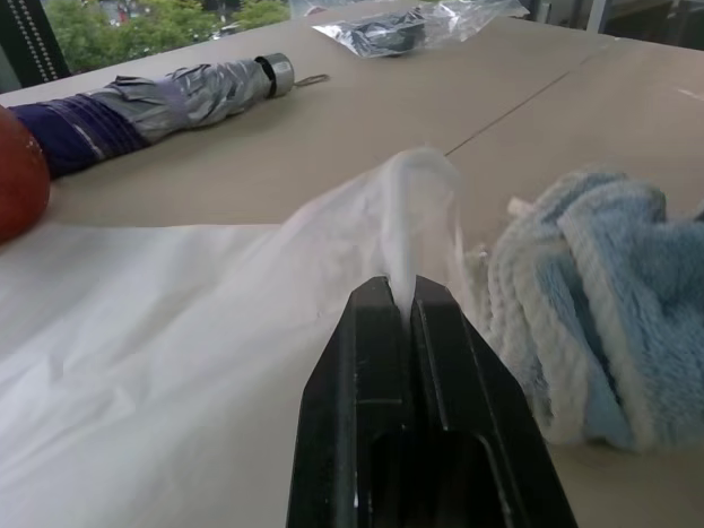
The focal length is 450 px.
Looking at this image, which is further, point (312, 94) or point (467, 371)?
point (312, 94)

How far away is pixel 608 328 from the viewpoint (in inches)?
4.86

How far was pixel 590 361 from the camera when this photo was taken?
125 mm

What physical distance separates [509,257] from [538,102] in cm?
32.2

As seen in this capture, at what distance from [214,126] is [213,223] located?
5.78 inches

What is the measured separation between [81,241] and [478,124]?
296 millimetres

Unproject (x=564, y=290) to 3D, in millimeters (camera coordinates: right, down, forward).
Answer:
(62, 8, 129)

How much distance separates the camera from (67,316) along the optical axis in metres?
0.201

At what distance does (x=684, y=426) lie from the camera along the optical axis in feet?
0.399

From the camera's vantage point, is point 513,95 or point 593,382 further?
point 513,95

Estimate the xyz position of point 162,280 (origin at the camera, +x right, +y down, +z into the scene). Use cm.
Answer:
(-9.2, 0.8, 21.7)

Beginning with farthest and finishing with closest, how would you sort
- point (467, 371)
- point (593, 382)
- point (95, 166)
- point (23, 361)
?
point (95, 166) → point (23, 361) → point (593, 382) → point (467, 371)

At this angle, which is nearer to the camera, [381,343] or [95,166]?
[381,343]

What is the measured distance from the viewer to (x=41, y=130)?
0.950 ft

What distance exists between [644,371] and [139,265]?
0.720 feet

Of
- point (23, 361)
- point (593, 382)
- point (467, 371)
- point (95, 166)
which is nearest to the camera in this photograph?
point (467, 371)

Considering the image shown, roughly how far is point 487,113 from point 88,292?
32.7 cm

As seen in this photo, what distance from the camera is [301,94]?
421mm

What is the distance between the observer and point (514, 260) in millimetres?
137

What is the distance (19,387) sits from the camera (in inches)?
6.66

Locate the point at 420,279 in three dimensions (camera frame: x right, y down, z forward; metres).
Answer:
(0.013, 0.003, 0.084)

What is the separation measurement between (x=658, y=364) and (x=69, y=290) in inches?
9.47

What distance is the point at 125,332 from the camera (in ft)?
0.629
